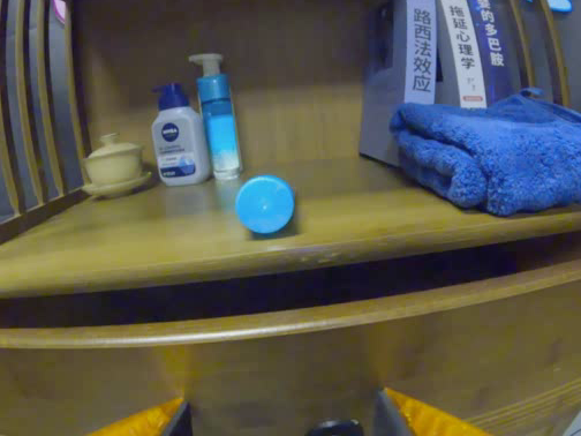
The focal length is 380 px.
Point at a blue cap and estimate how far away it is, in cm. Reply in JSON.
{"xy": [263, 200], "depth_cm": 19.9}
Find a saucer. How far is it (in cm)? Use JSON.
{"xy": [105, 192], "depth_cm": 42.1}
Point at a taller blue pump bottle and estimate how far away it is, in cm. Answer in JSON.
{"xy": [212, 84], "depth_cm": 40.5}
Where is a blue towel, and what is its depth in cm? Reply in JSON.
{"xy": [514, 157], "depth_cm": 18.4}
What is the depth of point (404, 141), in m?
0.30
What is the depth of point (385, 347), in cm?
13.3
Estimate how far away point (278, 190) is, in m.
0.20
